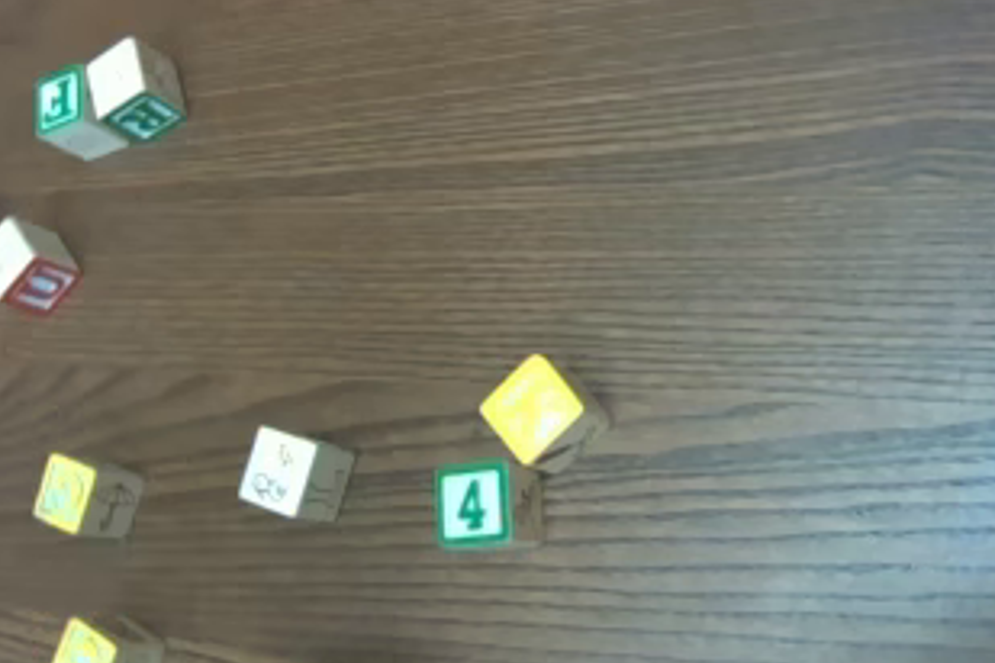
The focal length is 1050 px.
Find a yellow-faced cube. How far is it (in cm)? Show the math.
Position in the image: (542, 416)
Edge pixels: (508, 450), (574, 384)
Size in the image = √((574 - 508)² + (450 - 384)²) = 93 px
Physical size ≈ 3.3 cm
Depth = focal length × physical size / size in the image = 1050 × 3.3 / 93 = 37.3 cm
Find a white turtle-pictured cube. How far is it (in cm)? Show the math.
Position in the image: (294, 484)
Edge pixels: (248, 461), (343, 492)
Size in the image = √((343 - 248)² + (492 - 461)²) = 100 px
Physical size ≈ 3.9 cm
Depth = focal length × physical size / size in the image = 1050 × 3.9 / 100 = 41.0 cm
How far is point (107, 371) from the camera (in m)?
0.50
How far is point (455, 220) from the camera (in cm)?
43.0
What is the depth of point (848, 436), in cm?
35.6
